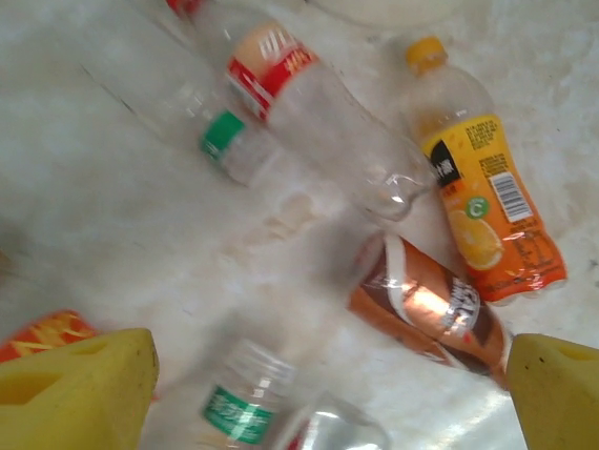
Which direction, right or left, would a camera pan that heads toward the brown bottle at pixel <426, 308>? right
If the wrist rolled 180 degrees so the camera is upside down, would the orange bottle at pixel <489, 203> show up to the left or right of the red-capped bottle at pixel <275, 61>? left
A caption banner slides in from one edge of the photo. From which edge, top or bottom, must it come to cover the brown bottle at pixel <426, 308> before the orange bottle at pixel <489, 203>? bottom
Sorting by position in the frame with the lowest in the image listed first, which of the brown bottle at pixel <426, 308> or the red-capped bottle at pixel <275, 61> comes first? the brown bottle
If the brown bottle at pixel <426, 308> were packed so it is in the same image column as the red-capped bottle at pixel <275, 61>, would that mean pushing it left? yes
